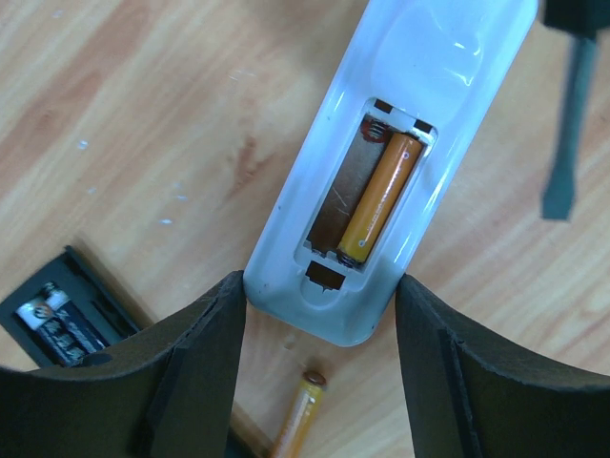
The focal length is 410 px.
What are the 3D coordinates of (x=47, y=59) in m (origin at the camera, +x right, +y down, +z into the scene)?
(-0.091, -0.060, 0.149)

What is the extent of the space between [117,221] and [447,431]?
0.130 m

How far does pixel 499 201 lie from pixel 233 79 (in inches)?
4.11

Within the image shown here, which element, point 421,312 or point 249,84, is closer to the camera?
point 421,312

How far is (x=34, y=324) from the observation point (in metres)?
0.150

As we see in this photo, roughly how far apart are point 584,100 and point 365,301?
104 millimetres

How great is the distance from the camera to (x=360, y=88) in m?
0.123

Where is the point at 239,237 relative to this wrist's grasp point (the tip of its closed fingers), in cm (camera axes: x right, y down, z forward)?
(-3.0, -1.6, 0.4)

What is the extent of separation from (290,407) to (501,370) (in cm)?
11.0

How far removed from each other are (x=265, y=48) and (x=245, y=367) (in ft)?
0.386

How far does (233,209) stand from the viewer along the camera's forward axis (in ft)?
0.499

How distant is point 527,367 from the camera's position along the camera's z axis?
7.0 cm

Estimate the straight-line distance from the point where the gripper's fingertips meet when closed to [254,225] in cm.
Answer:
3.2

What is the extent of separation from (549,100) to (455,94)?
45mm

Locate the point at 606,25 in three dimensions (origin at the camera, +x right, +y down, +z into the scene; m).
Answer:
(0.104, -0.070, 0.136)

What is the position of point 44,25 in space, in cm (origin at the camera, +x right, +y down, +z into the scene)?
(-9.1, -7.1, 14.7)

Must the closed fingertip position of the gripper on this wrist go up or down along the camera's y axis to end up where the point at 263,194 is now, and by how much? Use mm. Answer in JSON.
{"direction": "up", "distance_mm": 31}

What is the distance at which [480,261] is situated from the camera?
149 millimetres

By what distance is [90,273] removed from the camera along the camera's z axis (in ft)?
0.500

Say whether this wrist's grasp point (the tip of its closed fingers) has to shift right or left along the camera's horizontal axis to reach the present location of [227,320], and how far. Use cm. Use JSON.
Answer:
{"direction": "left", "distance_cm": 2.8}

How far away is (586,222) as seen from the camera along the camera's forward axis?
145 millimetres

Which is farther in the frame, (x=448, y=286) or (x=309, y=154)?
(x=448, y=286)

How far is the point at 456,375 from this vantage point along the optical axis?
80 mm

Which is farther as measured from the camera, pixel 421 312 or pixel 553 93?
pixel 553 93

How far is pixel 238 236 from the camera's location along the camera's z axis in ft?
0.503
